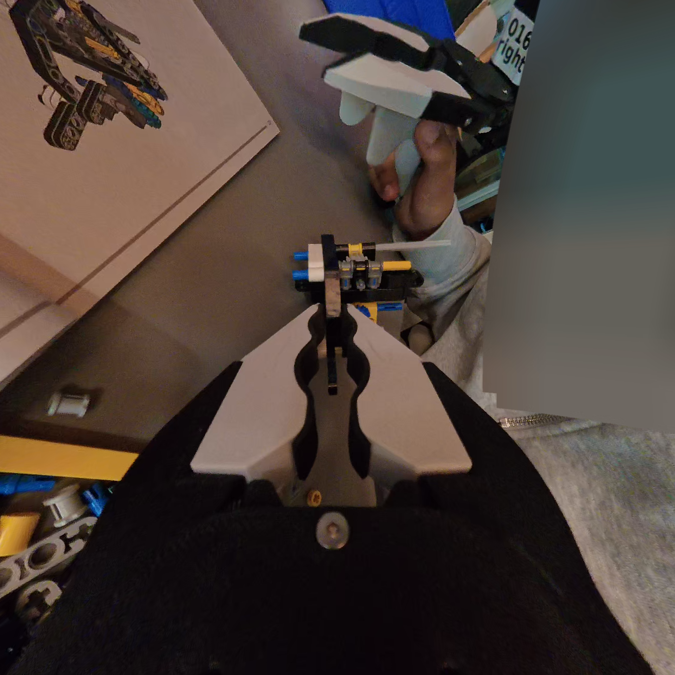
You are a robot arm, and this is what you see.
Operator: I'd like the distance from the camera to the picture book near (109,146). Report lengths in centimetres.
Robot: 10.8 centimetres
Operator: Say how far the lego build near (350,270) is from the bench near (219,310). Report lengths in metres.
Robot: 0.069 metres
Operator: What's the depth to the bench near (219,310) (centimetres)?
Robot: 13.3 centimetres
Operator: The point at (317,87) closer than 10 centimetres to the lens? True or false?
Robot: false
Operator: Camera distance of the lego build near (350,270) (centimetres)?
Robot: 15.2 centimetres
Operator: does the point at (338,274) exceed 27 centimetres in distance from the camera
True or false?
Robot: false
